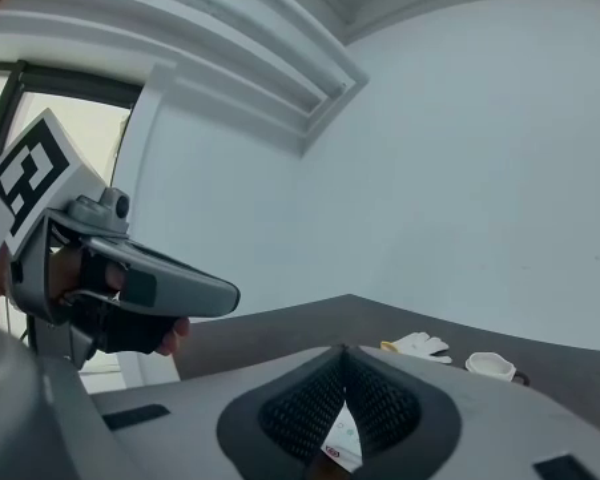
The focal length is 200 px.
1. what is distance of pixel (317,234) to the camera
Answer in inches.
It's 49.6 in away.
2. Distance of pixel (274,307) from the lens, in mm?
Looks like 1406 mm.
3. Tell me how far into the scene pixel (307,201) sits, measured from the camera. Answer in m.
It's roughly 1.355 m from the lens.
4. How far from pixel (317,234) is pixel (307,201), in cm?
Just about 25.3 cm.
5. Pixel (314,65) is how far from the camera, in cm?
Somewhere near 104.2 cm.
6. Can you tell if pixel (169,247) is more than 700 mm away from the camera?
yep
